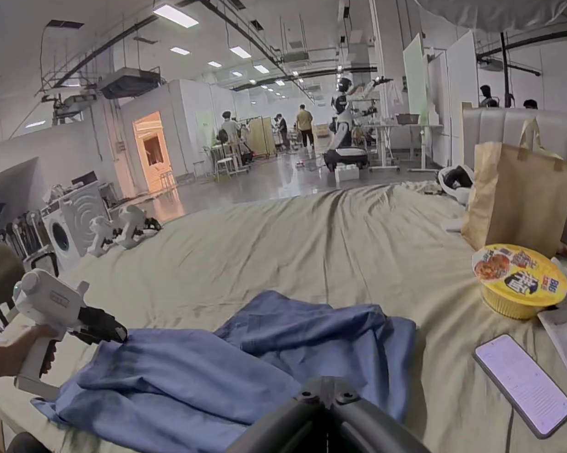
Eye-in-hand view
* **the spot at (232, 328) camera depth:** 42.0 centimetres
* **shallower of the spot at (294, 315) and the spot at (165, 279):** the spot at (294, 315)
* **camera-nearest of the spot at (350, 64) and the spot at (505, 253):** the spot at (505, 253)
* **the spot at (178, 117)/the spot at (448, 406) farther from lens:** the spot at (178, 117)
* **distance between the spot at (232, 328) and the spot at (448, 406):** 35.1 centimetres
